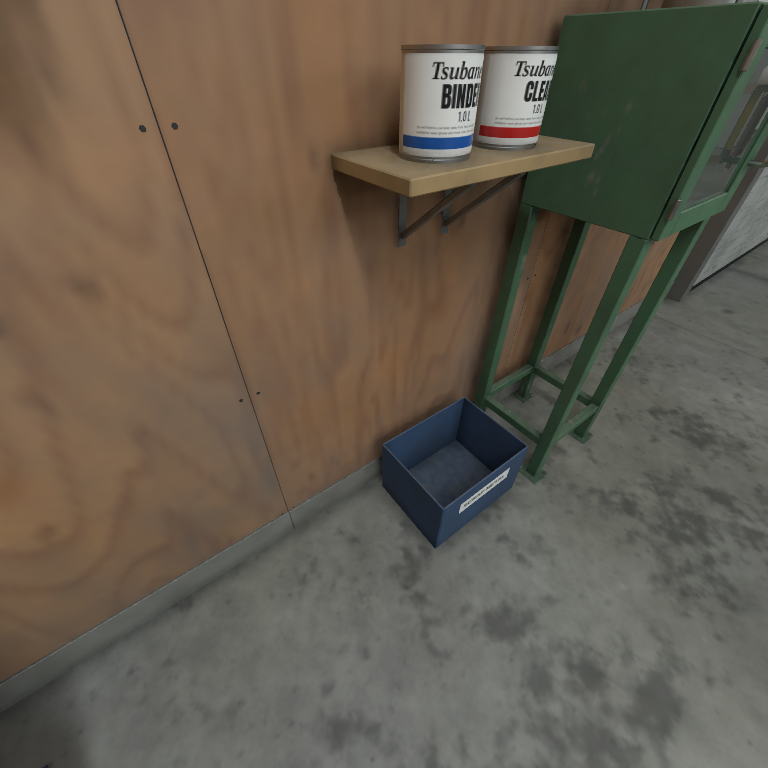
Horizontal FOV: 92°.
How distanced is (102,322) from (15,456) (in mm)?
246

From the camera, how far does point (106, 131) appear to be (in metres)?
0.418

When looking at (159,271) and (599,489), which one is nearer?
(159,271)

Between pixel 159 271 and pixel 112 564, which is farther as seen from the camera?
pixel 112 564

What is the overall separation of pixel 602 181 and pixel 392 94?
44.7 cm

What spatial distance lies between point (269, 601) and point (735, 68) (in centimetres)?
137.9

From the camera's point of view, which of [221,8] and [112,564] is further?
[112,564]

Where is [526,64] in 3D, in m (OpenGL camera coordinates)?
(0.203, 0.456, -0.523)

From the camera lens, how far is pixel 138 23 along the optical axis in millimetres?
389

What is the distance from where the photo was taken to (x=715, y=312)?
204.3cm

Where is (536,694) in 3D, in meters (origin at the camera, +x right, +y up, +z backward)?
(0.341, -0.695, -0.821)

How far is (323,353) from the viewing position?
799 millimetres

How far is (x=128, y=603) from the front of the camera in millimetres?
858

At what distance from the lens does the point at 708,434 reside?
1.385 meters

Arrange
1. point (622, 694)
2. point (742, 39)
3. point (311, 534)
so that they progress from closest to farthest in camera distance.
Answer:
point (742, 39) < point (622, 694) < point (311, 534)

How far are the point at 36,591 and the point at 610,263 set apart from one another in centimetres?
193.1

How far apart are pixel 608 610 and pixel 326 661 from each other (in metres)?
0.722

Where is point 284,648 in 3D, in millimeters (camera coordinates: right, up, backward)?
(-240, -638, -885)

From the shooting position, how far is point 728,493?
119.9 cm

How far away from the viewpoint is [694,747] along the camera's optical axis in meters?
0.759

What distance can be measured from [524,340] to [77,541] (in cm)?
136.5

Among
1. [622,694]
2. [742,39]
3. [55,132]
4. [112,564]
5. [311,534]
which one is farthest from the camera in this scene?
[311,534]

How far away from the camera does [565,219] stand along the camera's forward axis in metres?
1.085
